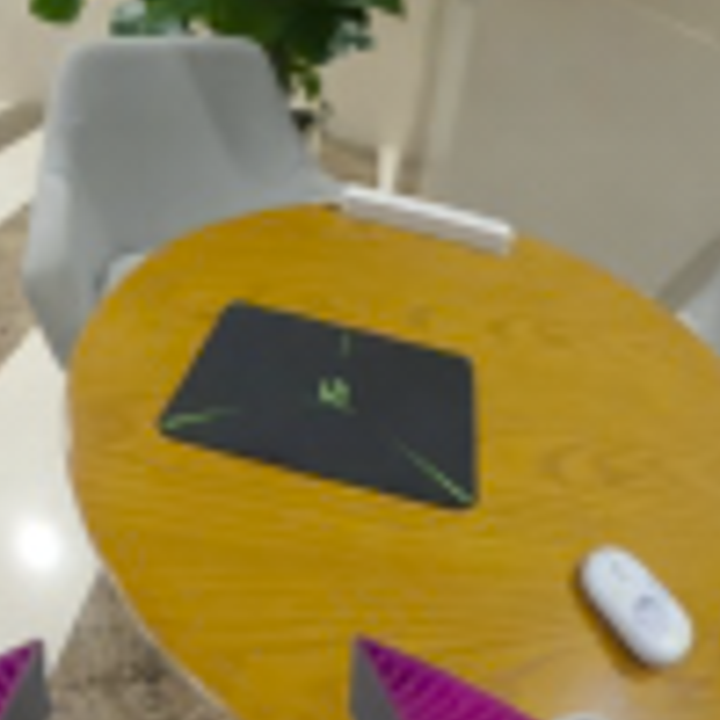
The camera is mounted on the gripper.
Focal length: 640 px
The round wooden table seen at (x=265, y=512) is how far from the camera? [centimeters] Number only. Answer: 41.7
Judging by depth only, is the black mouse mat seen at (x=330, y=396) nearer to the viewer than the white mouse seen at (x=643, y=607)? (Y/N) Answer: N
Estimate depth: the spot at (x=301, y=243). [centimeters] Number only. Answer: 76.1
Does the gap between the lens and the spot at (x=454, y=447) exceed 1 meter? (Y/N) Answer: N
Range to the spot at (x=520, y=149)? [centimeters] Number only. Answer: 124.4
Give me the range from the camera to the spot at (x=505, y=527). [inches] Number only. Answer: 17.9
